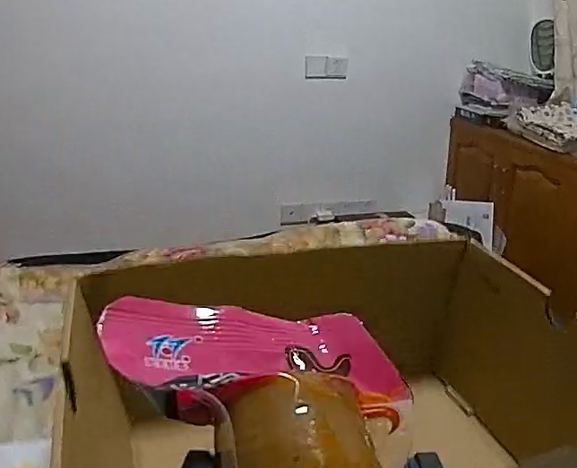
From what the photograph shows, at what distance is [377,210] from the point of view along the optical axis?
2378 millimetres

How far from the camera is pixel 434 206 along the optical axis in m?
2.201

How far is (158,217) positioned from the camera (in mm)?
2098

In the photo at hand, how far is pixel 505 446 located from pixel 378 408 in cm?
29.9

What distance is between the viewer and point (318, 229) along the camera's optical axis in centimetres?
145.0

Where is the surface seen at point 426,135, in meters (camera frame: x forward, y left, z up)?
(2.312, -0.589, 0.438)

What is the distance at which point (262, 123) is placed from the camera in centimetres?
209.4

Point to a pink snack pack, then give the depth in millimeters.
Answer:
[304, 458], 99 millimeters

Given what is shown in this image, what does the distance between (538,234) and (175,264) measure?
175.2cm

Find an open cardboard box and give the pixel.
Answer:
(106, 395)

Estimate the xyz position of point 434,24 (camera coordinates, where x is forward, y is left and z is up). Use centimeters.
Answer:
(213.5, -59.0, 89.5)

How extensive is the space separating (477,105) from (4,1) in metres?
1.865

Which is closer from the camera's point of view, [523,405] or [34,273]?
[523,405]

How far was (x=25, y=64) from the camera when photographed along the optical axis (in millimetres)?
1740

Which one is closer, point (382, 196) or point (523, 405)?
point (523, 405)

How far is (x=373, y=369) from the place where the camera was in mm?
138

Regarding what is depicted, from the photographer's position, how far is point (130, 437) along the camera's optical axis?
0.368 meters

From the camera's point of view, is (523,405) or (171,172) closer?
(523,405)

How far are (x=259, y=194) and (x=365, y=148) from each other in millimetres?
476
